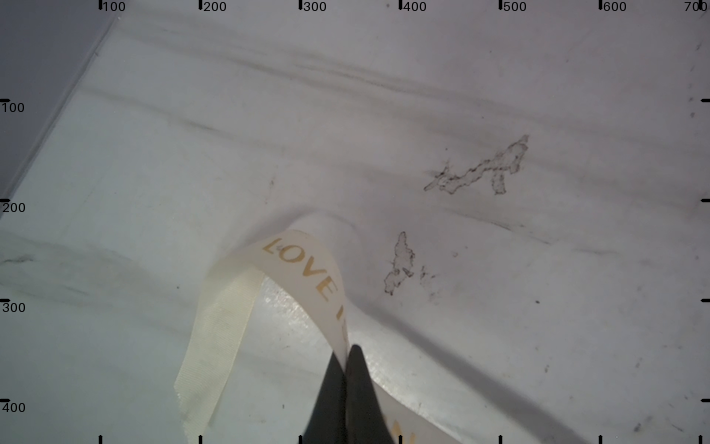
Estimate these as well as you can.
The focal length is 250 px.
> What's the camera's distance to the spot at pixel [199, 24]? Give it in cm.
The camera is 11.7cm from the spot at pixel [199, 24].
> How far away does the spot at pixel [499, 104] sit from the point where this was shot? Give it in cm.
Approximately 10.9cm.
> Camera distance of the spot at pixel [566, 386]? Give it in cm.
It's about 11.6cm away.
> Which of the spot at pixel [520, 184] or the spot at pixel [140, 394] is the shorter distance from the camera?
The spot at pixel [520, 184], it seems.
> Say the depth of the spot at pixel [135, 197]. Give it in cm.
Depth: 12.6cm.
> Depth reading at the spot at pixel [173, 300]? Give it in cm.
Its depth is about 12.9cm.
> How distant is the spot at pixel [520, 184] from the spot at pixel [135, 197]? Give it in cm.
Estimated: 18.4cm.
